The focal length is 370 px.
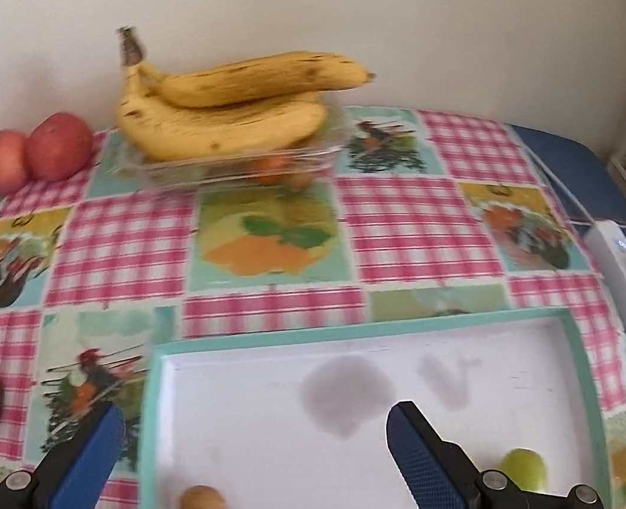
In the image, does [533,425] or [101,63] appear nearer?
[533,425]

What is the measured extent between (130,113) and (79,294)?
0.152 meters

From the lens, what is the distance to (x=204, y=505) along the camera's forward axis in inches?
5.93

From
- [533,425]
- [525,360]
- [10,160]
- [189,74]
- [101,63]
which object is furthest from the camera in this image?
[101,63]

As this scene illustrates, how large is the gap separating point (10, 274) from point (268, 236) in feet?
0.797

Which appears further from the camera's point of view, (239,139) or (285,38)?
(285,38)

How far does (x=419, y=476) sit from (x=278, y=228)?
0.745ft

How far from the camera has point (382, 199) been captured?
318 millimetres

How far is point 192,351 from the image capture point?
0.206 metres

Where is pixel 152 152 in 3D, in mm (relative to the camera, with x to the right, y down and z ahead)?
(-120, -83, 255)

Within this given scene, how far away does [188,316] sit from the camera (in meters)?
0.237

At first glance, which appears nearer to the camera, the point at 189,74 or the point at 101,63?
the point at 189,74

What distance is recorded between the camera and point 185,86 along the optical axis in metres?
0.270

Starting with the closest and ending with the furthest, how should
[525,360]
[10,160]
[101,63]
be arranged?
1. [525,360]
2. [10,160]
3. [101,63]

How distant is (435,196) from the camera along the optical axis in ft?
1.080

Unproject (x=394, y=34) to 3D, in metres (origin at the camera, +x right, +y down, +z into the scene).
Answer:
(0.101, -0.250, 0.353)

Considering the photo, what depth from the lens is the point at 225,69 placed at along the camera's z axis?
270mm

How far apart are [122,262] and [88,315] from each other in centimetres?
5.1

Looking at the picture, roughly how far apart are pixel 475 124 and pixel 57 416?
1.717ft

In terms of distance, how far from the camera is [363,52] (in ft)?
1.210

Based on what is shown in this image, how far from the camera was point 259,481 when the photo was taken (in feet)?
0.581

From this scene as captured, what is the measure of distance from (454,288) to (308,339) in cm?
12.1

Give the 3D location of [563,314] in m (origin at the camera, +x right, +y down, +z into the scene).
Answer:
(0.195, 0.036, 0.231)
